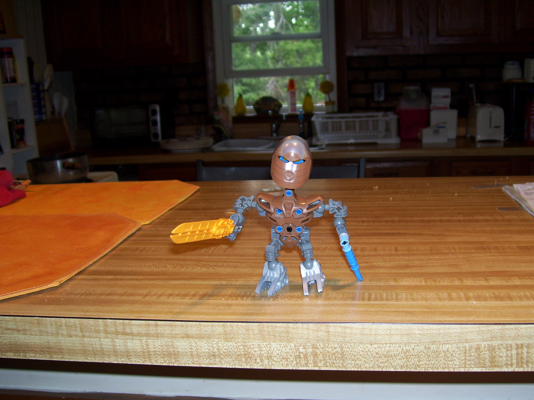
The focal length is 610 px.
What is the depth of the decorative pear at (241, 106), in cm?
354.6
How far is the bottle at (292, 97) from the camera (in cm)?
353.4
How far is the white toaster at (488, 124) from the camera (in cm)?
315.4
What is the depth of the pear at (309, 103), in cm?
349.3
